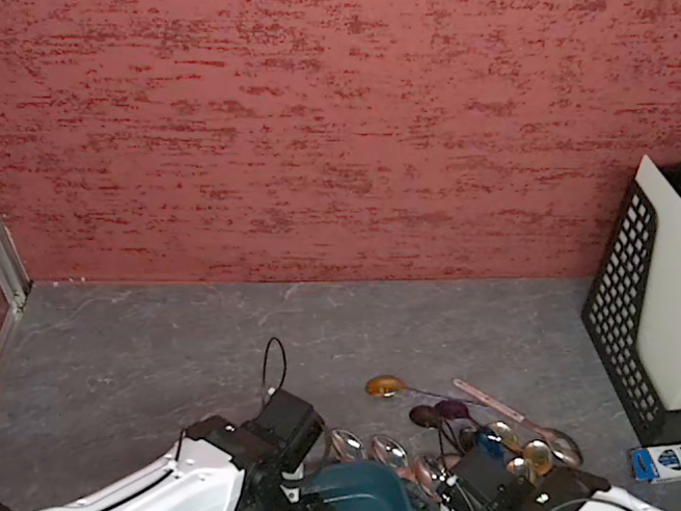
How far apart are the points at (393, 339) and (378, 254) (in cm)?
14.9
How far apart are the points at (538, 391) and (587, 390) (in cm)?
7.3
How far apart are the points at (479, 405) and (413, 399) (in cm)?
9.5
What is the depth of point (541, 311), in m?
1.212
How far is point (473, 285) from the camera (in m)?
1.242
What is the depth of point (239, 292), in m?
1.230
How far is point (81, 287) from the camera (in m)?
1.245
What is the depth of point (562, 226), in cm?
117.6
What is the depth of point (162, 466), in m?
0.589
